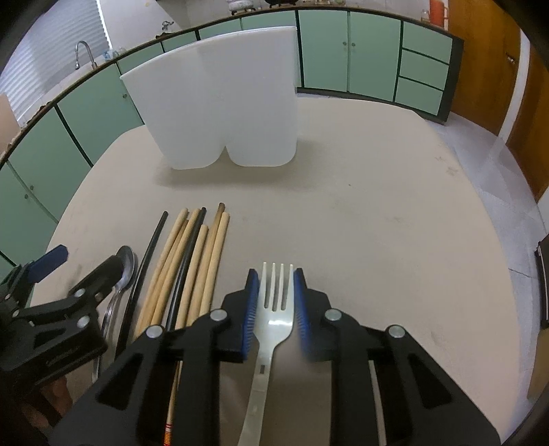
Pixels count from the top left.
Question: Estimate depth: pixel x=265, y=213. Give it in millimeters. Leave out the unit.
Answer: 163

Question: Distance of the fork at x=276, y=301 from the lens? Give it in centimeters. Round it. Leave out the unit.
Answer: 12

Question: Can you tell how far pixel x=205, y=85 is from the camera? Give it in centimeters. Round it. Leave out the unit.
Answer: 13

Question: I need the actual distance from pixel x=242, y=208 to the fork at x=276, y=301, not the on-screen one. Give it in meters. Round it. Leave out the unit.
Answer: 0.08

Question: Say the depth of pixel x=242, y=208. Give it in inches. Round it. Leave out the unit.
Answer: 7

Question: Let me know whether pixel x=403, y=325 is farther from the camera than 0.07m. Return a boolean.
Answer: true

